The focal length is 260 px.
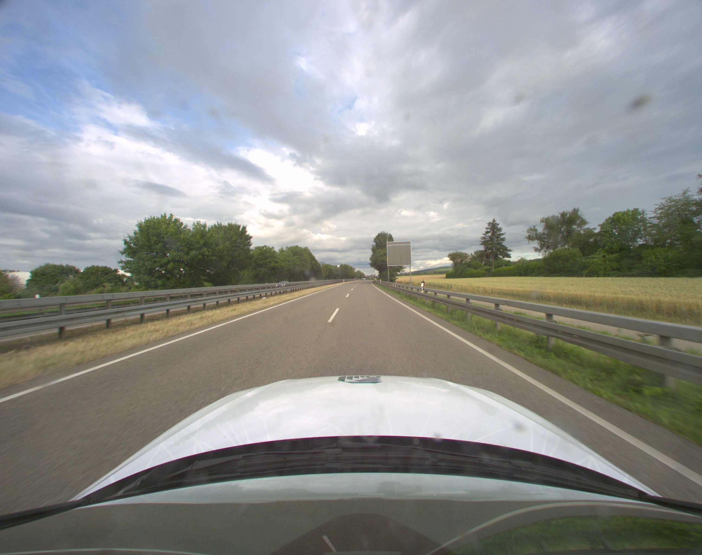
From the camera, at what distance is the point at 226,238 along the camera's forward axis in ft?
125

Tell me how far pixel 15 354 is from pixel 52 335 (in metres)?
2.87

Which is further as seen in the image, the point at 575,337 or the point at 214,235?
the point at 214,235

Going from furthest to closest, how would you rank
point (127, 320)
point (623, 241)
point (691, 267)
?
point (623, 241)
point (691, 267)
point (127, 320)

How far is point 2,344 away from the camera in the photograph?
244 inches

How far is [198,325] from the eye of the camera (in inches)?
336

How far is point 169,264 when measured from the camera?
92.3 ft

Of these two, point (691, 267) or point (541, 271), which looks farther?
point (541, 271)

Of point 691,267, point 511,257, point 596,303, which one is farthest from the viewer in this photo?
point 511,257

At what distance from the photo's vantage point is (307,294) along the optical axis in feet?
77.3

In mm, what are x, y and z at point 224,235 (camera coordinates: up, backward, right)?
(5862, -38574, -19291)

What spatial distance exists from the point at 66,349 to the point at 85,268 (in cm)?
10622

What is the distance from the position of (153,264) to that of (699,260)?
200 ft

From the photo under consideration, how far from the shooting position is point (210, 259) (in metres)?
31.2

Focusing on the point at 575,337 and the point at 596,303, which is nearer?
the point at 575,337

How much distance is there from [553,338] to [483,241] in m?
72.2

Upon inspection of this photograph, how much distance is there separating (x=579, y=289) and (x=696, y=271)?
22.8 meters

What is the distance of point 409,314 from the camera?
1076 cm

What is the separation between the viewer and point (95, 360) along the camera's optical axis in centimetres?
500

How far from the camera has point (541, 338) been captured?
5718 millimetres

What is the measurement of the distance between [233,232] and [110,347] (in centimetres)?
3759

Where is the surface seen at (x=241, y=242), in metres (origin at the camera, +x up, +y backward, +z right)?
(5.35, -42.14, -18.34)

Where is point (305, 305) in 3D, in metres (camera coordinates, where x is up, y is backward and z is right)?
(-1.62, -14.57, -2.77)
